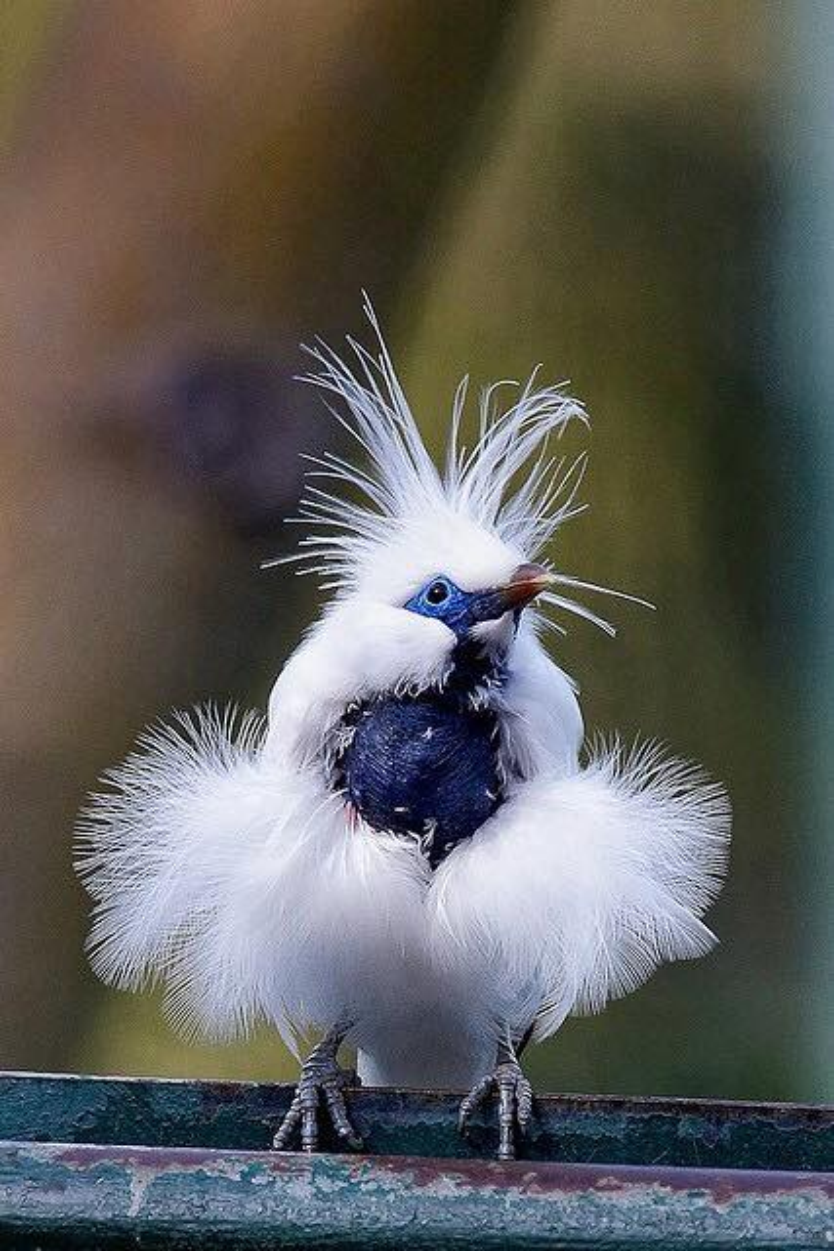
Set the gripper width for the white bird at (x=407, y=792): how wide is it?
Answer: 17.2 cm.
